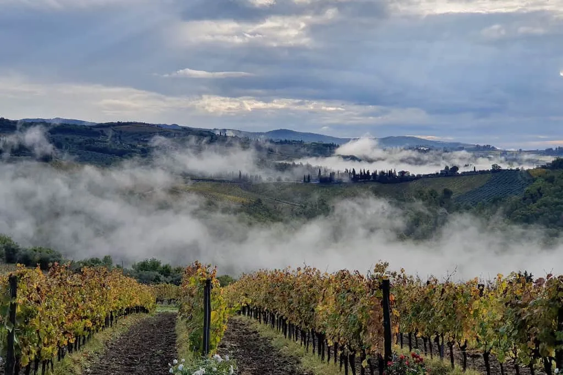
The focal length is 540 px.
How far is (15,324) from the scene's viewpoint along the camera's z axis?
14.0m

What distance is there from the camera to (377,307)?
15.0 metres

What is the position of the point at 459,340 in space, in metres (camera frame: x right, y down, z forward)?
(6.33, 5.43, 19.23)

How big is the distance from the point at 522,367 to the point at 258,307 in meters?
23.9

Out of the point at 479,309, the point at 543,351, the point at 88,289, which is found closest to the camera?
the point at 543,351

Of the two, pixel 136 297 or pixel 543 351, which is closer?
pixel 543 351

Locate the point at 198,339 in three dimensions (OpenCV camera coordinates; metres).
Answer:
(-3.12, 5.74, 20.42)

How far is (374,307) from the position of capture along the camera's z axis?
15.1 meters

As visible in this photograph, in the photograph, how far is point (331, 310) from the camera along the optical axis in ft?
60.4

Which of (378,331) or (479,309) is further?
(479,309)

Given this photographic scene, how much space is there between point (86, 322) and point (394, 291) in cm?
1352

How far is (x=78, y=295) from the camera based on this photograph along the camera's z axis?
2419 cm

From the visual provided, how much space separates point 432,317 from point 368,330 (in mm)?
6001

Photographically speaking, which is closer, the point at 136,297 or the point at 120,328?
the point at 120,328

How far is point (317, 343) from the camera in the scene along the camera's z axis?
28422 millimetres

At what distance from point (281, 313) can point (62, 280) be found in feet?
37.7

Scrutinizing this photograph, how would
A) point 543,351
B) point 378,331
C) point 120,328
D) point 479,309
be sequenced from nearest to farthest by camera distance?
1. point 543,351
2. point 378,331
3. point 479,309
4. point 120,328

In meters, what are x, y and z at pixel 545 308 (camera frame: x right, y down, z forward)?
(5.50, 2.53, 11.29)

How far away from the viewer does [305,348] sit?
79.3 feet

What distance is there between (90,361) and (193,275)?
17.6ft

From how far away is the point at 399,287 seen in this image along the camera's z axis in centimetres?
2342

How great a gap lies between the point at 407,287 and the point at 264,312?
49.2 ft

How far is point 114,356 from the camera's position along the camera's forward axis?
2423cm
